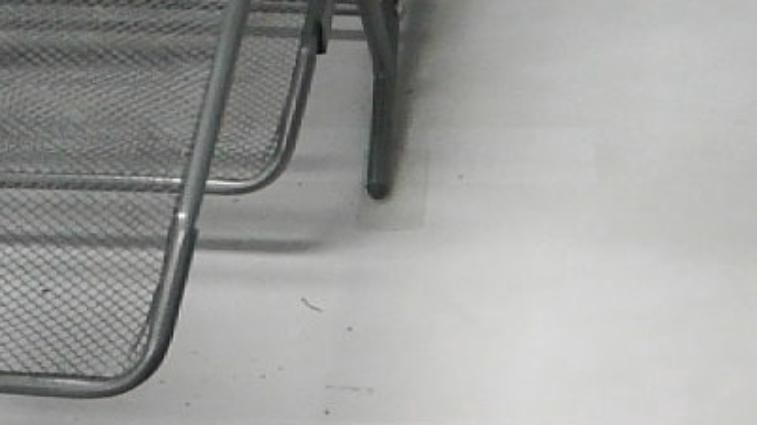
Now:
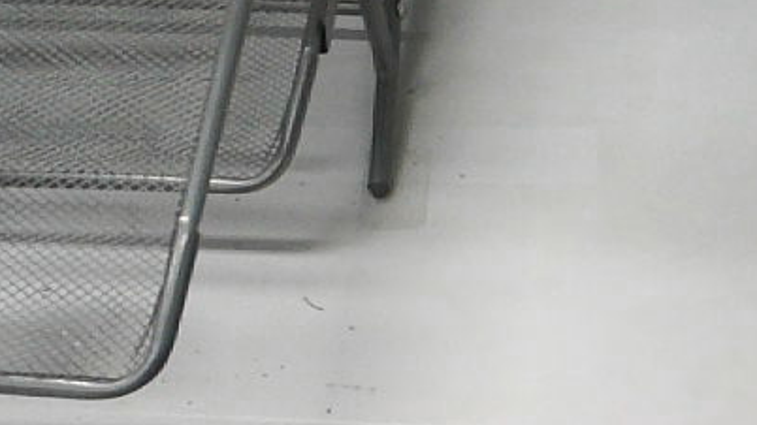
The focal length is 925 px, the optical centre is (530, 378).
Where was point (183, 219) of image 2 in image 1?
[180, 219]
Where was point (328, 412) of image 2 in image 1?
[326, 413]
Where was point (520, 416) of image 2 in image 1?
[519, 417]
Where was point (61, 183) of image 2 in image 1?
[57, 184]
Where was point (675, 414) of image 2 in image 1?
[673, 415]
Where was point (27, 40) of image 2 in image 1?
[24, 40]
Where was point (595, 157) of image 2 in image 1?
[594, 157]
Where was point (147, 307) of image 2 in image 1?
[144, 306]
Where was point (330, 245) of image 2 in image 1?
[328, 245]
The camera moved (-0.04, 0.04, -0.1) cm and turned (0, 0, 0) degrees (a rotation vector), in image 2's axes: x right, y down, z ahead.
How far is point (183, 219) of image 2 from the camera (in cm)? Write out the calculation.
In image 1: (180, 219)
Lens distortion: small
Corrected for the turn = (180, 219) rotated by (0, 0, 0) degrees = (180, 219)
Disparity in x = 180 - 183 = -3 px, too small to triangulate
Depth by eye ~ 26.9 cm
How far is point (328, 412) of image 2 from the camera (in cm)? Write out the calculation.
In image 1: (326, 413)
Lens distortion: small
Corrected for the turn = (326, 413) rotated by (0, 0, 0) degrees = (326, 413)
Disparity in x = 326 - 328 = -2 px, too small to triangulate
Depth by eye ~ 37.7 cm
